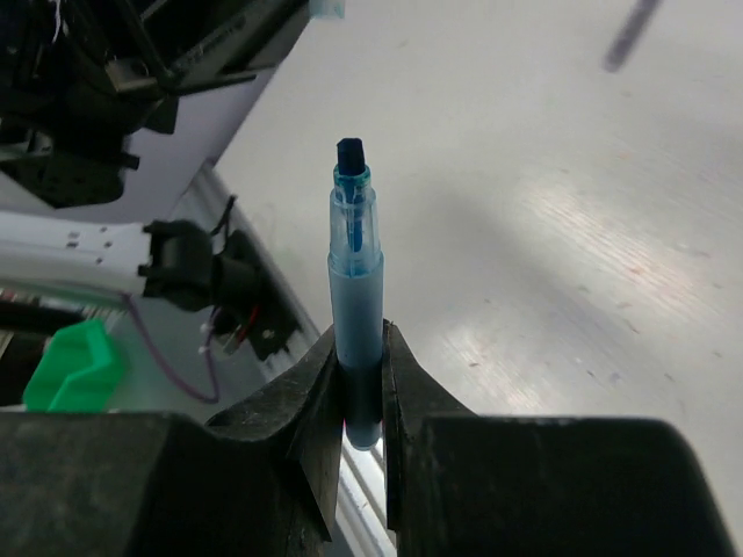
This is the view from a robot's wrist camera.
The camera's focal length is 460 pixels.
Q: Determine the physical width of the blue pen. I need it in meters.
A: 0.011m
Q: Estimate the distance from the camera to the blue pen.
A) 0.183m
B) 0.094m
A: B
